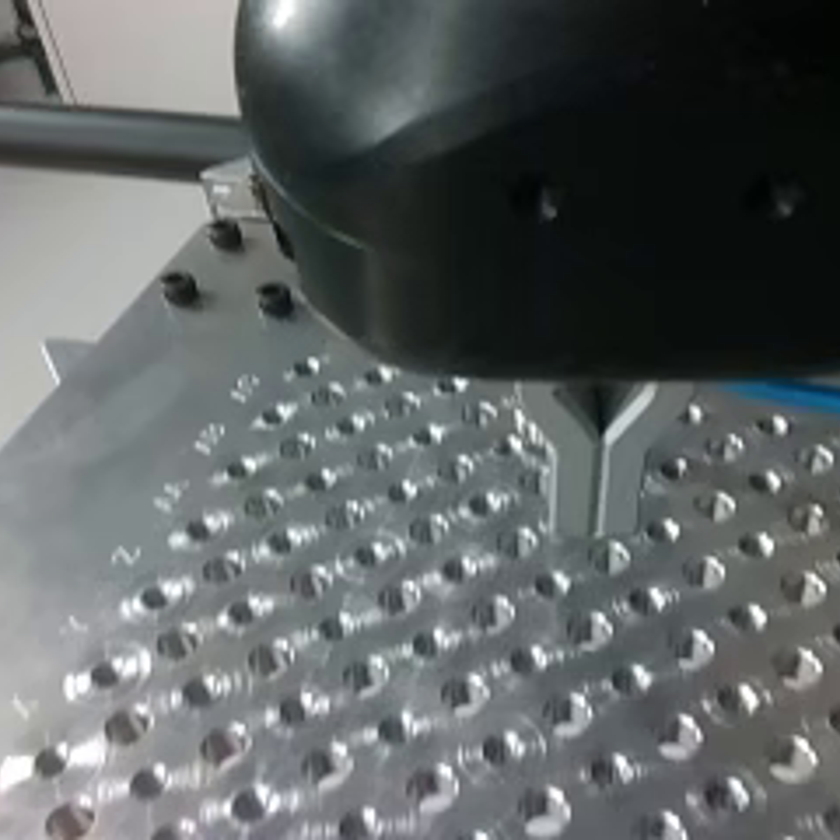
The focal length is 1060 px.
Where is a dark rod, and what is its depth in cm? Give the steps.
Pixel: (141, 145)
Edges: (0, 163), (4, 107)
Size in the image = √((4 − 0)² + (163 − 107)²) = 56 px
Actual size ≈ 2.4 cm
Distance from the camera = focal length × actual size / size in the image = 1060 × 2.4 / 56 = 45.4 cm
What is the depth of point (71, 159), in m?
0.464
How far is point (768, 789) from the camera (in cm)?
18.1
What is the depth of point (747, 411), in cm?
25.6
